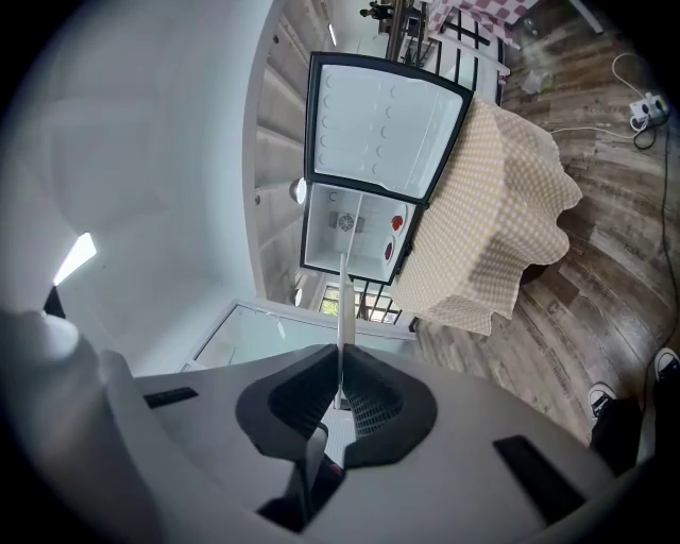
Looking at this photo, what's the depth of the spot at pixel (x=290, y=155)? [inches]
154 in

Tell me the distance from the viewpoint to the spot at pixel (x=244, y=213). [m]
1.49 m

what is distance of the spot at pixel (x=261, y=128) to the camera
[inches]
102 in

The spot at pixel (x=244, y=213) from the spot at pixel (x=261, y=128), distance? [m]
2.79 m

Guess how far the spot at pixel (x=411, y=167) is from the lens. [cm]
44 cm

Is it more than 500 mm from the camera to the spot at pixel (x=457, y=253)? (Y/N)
N

